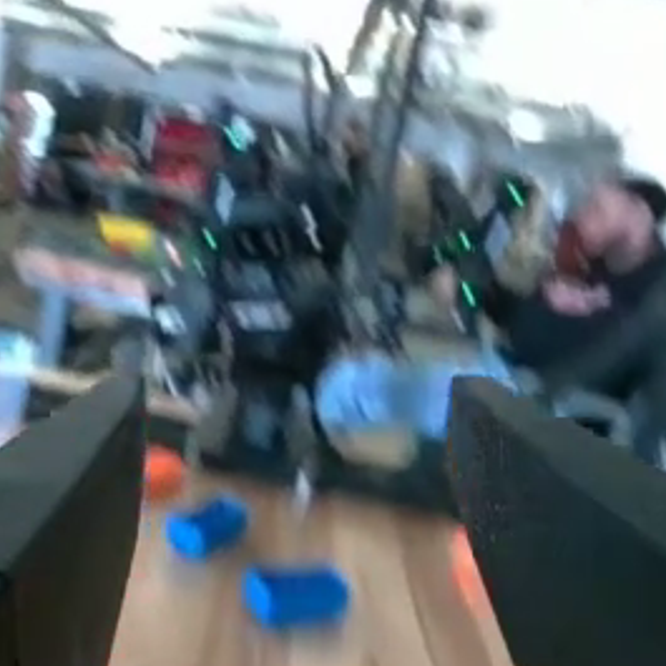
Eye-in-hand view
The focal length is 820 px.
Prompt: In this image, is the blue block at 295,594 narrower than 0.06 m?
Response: Yes.

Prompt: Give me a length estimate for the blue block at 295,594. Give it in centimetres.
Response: Around 6.9 cm.

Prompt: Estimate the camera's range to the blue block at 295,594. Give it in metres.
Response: Around 0.523 m.

